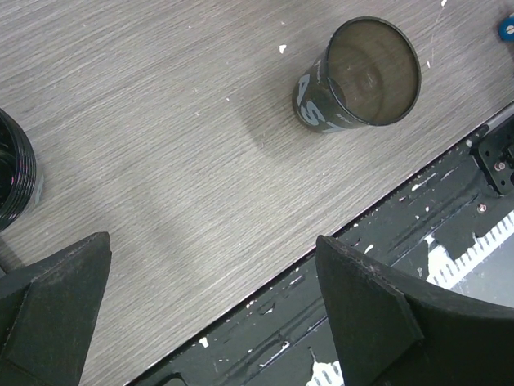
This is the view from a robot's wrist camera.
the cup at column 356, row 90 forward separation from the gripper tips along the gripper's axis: 22.7 centimetres
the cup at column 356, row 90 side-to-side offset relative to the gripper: 14.1 centimetres to the right
